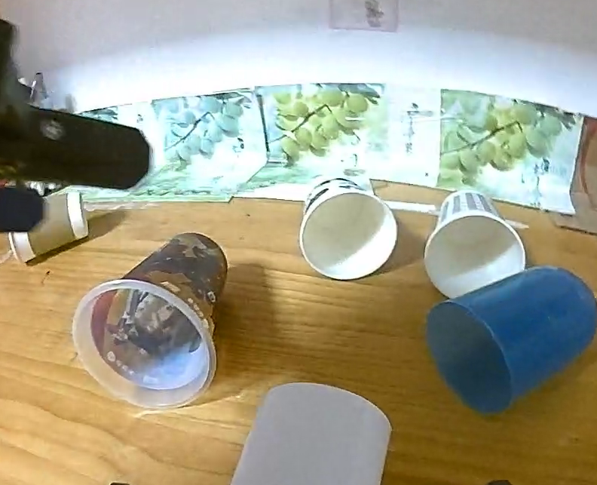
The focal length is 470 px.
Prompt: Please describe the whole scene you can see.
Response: Several cups lie on their sides on a wooden surface, including a blue one, some white ones and a dark patterned one with a clear rim. Behind them, sheets printed with green fruit and leaves stand against a pale wall. A dark object, possibly part of a gripper, reaches in from the left.

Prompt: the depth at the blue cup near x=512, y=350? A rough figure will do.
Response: 21 cm

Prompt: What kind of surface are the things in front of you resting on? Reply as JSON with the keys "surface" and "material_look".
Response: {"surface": "tabletop", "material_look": "light brown wood grain"}

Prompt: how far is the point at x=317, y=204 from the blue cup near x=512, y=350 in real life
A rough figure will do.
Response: 18 cm

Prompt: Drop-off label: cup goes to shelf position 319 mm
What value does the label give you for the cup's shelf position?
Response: The label gives the shelf position as 319 mm.

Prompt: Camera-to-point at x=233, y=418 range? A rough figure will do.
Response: 26 cm

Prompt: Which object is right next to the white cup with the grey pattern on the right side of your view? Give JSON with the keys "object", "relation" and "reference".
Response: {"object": "blue cup", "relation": "next to", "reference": "white cup with grey pattern"}

